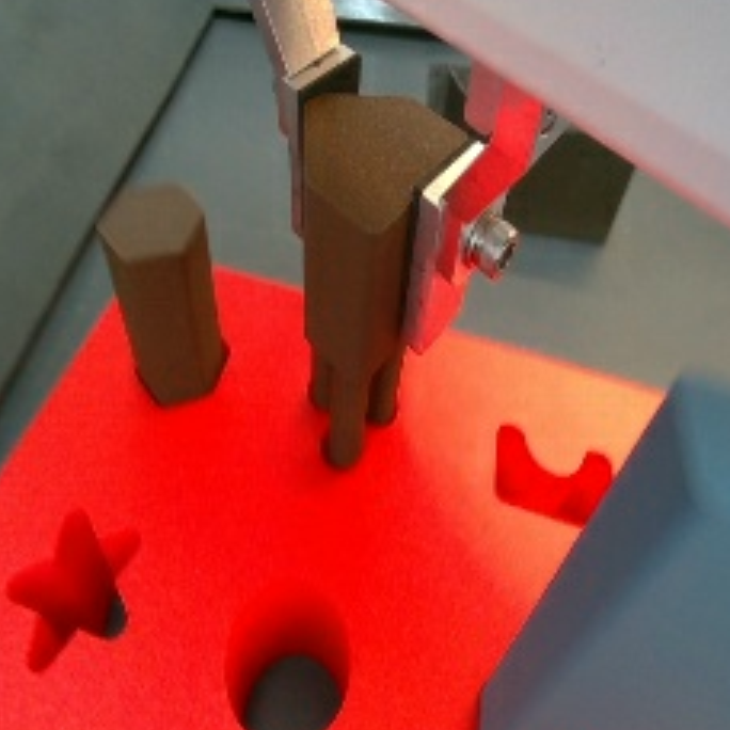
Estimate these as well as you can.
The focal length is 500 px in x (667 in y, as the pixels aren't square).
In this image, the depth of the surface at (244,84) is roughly 42 cm.
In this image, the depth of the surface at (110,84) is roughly 34 cm.
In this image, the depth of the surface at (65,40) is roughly 32 cm.
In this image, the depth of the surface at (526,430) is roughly 19 cm.
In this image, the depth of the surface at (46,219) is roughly 27 cm.
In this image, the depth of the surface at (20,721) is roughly 13 cm.
